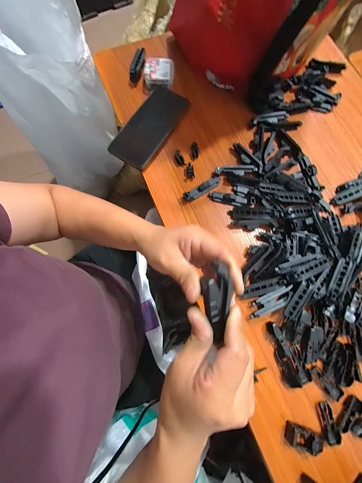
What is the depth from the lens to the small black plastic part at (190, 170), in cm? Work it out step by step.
Edges: (188, 162), (191, 179)
True size parallel to the image plane ≈ 3.1 cm
Size in the image = √((191 − 188)² + (179 − 162)²) = 17 px
Focal length ≈ 190 px
Distance from the camera = focal length × true size ÷ size in the image = 190 × 3.1 ÷ 17 = 34.6 cm
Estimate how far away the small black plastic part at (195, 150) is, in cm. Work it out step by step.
Edges: (193, 142), (196, 159)
True size parallel to the image plane ≈ 3.2 cm
Size in the image = √((196 − 193)² + (159 − 142)²) = 17 px
Distance from the camera = focal length × true size ÷ size in the image = 190 × 3.2 ÷ 17 = 35.8 cm
